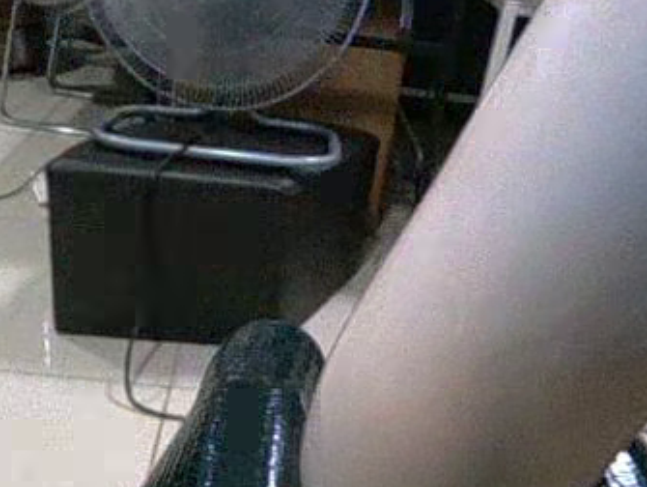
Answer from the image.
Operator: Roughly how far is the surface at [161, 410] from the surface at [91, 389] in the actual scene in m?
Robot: 0.109 m.
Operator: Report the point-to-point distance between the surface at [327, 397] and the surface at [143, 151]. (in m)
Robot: 1.120 m.
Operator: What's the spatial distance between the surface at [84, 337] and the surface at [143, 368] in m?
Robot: 0.122 m.
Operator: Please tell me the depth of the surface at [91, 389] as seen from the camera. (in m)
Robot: 1.088 m.
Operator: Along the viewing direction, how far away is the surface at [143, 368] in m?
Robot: 1.148 m.
